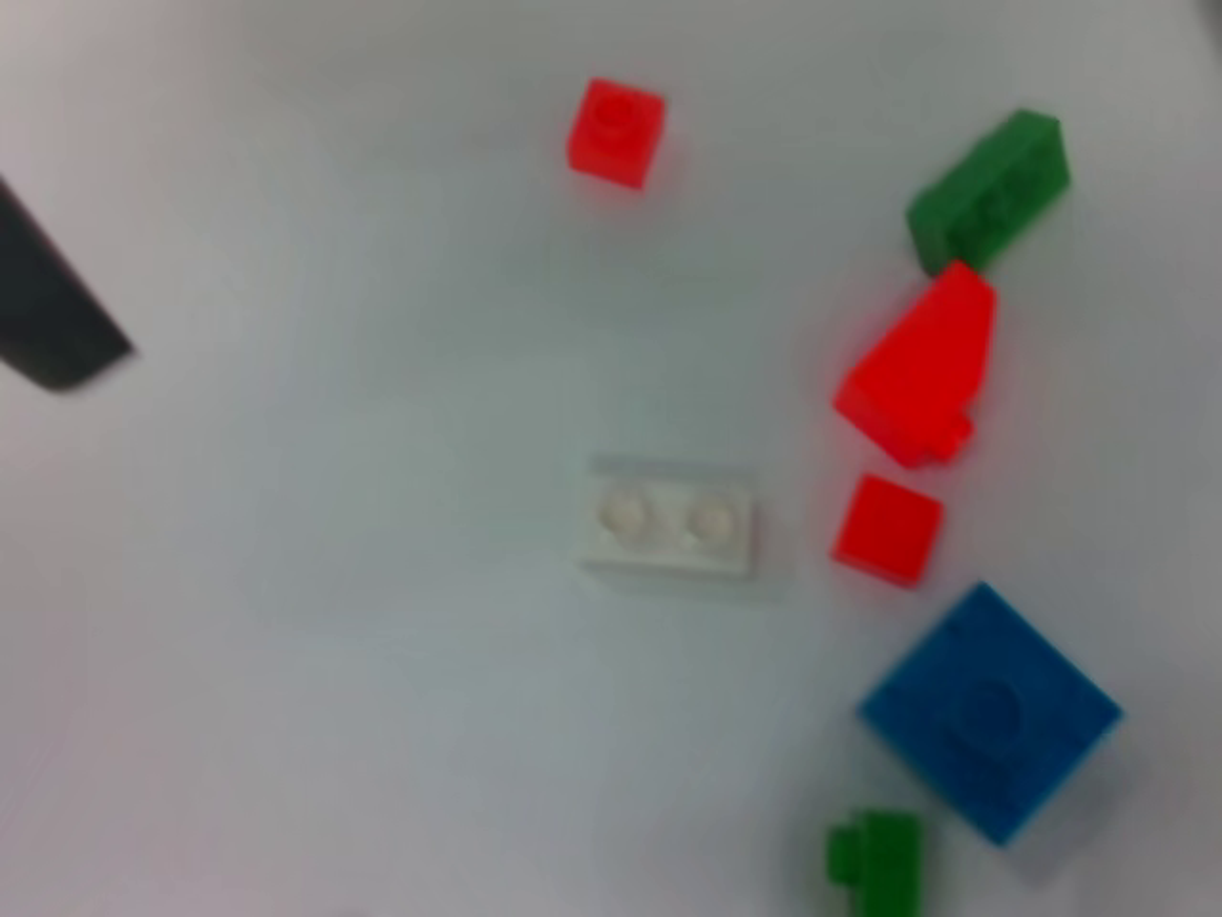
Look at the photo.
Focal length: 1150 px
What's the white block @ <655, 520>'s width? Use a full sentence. The real-world width of the white block @ <655, 520> is close to 1.9 centimetres.
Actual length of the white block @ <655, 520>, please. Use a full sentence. Physically, the white block @ <655, 520> is about 3.2 centimetres in length.
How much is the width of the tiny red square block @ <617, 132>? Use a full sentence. The tiny red square block @ <617, 132> measures 1.6 centimetres across.
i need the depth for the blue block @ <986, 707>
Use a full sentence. The blue block @ <986, 707> has a depth from the camera of 19.9 centimetres.
